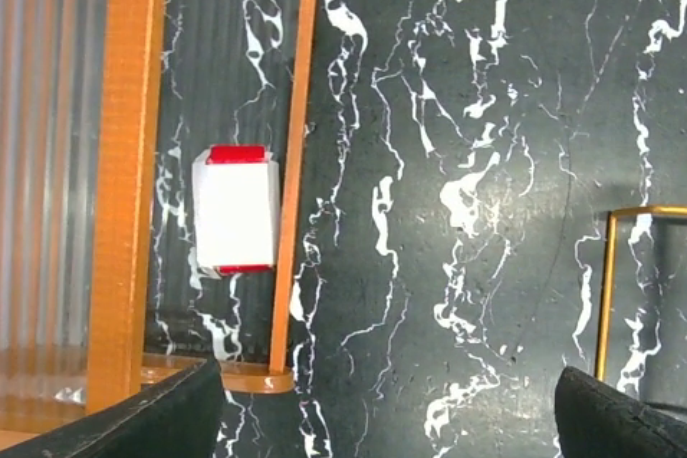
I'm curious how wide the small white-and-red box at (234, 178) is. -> 5.4 centimeters.
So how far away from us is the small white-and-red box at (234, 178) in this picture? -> 35.4 centimeters.
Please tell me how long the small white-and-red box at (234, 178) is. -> 8.0 centimeters.
